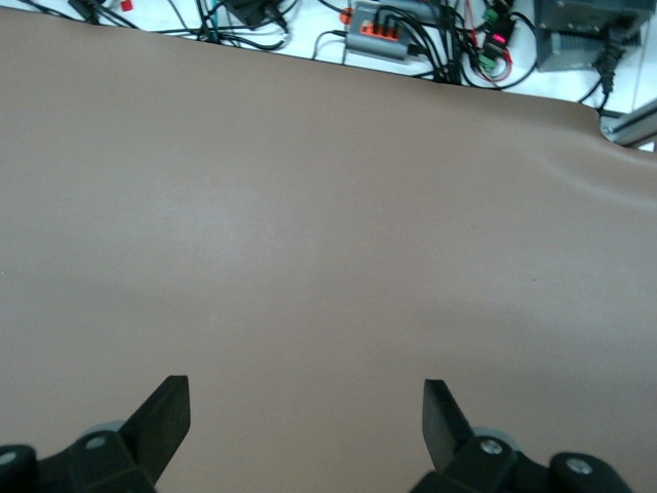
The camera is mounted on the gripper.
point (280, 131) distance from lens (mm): 620
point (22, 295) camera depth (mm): 631
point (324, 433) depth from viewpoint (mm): 597
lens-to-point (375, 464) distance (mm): 591
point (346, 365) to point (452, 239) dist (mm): 247
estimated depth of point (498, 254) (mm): 595
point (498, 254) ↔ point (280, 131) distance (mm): 381
